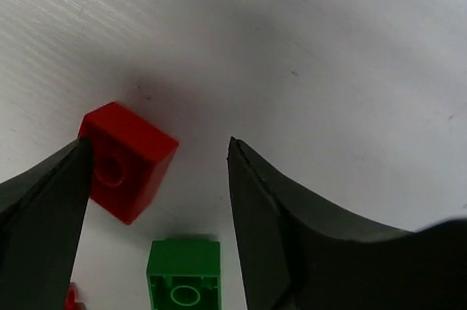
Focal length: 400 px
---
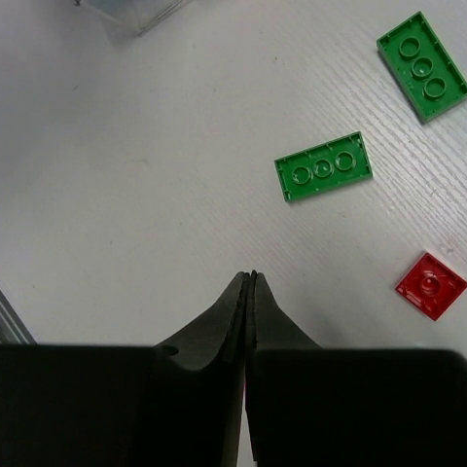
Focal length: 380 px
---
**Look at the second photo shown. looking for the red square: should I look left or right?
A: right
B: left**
A: right

